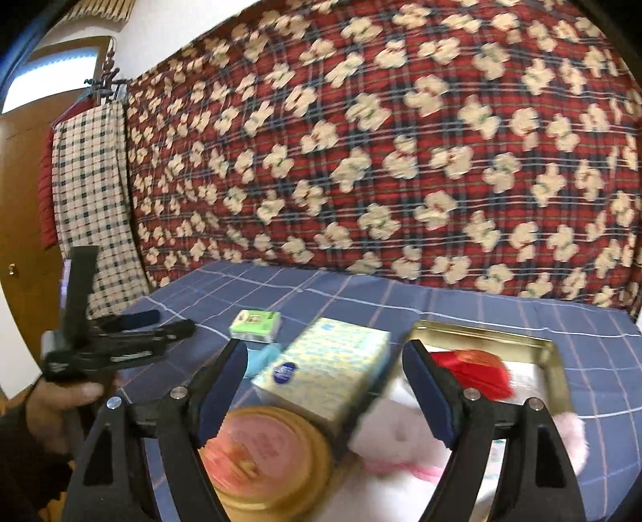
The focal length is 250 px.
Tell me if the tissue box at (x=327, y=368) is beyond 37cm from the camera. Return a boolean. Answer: False
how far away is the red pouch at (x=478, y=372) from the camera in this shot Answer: 14.9cm
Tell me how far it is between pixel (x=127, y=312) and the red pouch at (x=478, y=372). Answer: 65.0cm
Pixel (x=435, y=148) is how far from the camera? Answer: 34.7cm
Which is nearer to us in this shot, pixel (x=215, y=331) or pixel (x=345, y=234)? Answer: Pixel (x=215, y=331)
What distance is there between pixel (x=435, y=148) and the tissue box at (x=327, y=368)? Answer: 37.6cm
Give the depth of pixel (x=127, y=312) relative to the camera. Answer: 44.2cm
